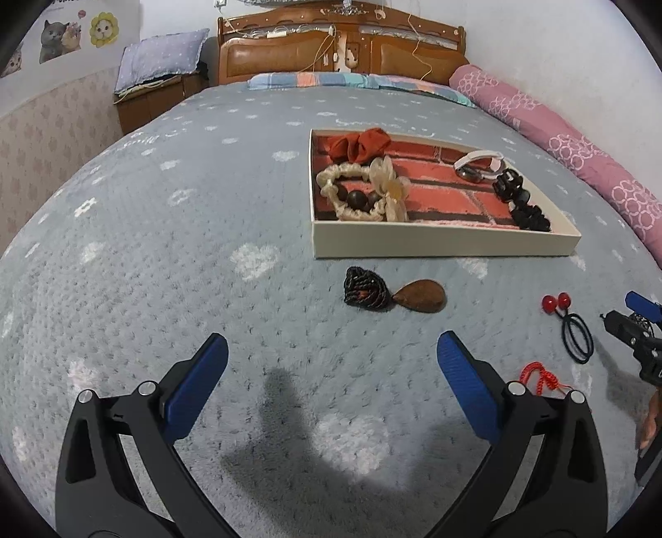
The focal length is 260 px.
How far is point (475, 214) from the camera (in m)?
0.26
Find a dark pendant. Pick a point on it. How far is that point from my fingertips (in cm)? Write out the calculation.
Where the fingertips would meet: at (330, 330), depth ~ 13.1 cm
Dark pendant: at (366, 290), depth ~ 16.4 cm
Forward = object depth - fingertip depth = 16.4 - 13.1 = 3.3 cm
Right of the fingertips ~ 2.3 cm
Down from the fingertips ~ -1.8 cm
Total distance = sqrt(forward**2 + right**2 + down**2) = sqrt(3.3**2 + 2.3**2 + (-1.8)**2) = 4.4 cm
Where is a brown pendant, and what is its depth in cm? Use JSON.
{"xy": [421, 296], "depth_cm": 16.9}
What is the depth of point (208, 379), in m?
0.09
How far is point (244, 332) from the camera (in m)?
0.15
